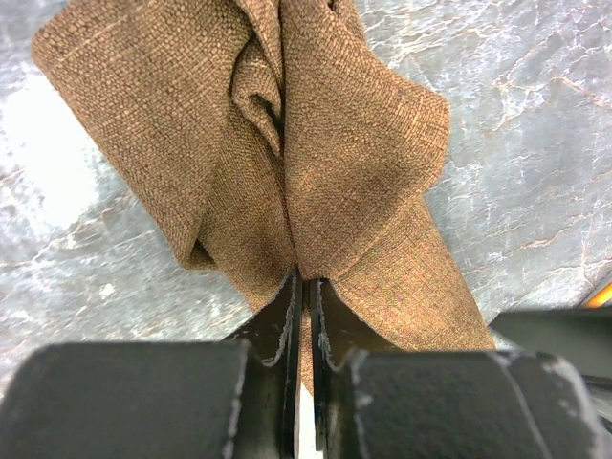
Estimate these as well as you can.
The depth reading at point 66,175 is 4 inches.
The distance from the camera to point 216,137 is 4 inches.
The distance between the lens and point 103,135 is 4 inches.
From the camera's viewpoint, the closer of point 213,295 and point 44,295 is point 44,295.
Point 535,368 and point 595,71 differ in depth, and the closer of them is point 535,368.
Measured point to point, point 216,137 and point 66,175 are 2 inches apart.
